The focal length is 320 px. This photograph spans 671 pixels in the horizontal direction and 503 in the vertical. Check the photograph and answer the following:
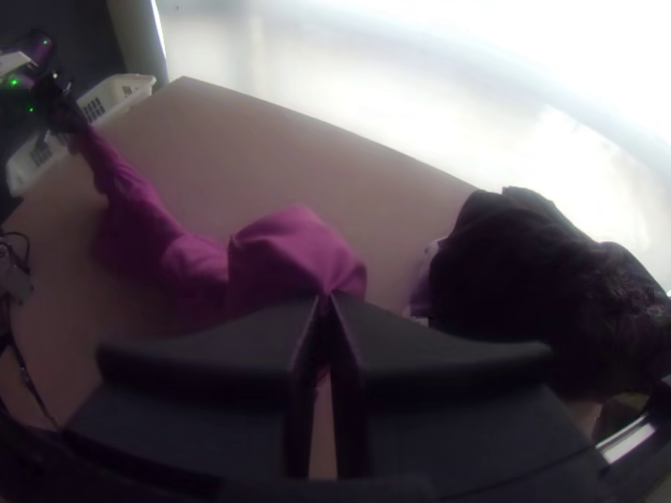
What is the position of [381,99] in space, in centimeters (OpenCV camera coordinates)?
(10.7, -34.1, 66.0)

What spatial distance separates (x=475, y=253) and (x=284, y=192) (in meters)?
0.338

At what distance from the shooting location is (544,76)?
1.362ft

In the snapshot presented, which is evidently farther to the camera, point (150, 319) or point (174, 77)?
point (174, 77)

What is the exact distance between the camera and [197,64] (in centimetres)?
92.3

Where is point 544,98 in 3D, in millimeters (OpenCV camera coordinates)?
(389, -266, 444)

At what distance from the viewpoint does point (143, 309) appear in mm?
402

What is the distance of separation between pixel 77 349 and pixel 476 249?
55.2cm

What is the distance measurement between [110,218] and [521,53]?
2.620ft

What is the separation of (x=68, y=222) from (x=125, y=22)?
1.200 meters

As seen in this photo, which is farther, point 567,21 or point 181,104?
point 181,104

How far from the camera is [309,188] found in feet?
1.728

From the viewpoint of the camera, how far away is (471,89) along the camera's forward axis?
0.525 m

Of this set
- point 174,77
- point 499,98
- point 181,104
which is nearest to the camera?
point 499,98

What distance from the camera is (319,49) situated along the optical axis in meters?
0.643

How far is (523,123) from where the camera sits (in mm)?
508

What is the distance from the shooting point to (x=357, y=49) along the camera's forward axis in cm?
59.4

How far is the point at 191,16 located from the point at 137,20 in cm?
46.8

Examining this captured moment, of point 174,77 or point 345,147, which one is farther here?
point 174,77

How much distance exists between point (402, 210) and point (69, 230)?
2.069 feet

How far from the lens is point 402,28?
1.654 feet

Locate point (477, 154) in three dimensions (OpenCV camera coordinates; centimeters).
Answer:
(31.0, -20.3, 62.2)

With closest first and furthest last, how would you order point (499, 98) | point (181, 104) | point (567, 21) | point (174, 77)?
1. point (567, 21)
2. point (499, 98)
3. point (181, 104)
4. point (174, 77)
